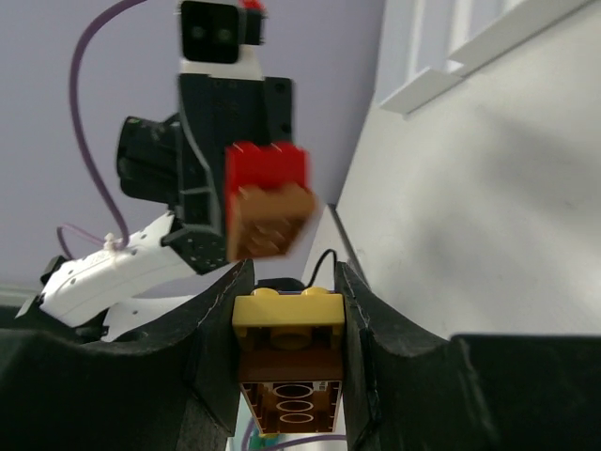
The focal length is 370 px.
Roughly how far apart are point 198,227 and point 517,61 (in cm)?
29.0

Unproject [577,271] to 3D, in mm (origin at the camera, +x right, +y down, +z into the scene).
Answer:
(170, 30, 230)

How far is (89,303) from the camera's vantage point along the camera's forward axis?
411 mm

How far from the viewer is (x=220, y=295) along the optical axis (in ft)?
0.34

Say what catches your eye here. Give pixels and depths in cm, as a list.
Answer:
- brown brick [289,376]: 10.6 cm
- yellow brick [286,312]: 10.6 cm

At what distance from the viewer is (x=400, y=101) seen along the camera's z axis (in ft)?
1.49

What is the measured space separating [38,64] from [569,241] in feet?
2.34

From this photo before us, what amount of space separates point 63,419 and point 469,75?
414 mm

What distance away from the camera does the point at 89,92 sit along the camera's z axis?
0.59 m

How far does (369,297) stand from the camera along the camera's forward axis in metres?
0.10

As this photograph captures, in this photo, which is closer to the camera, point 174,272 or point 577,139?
point 577,139

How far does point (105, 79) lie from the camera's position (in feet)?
1.92

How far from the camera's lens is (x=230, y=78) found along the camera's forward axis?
0.25m

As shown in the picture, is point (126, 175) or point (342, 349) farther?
point (126, 175)

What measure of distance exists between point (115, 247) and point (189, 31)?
249 mm

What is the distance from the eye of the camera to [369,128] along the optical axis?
0.61 m

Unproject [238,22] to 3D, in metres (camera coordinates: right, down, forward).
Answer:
(-0.046, -0.134, 0.243)

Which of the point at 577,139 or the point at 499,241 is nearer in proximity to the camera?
the point at 577,139
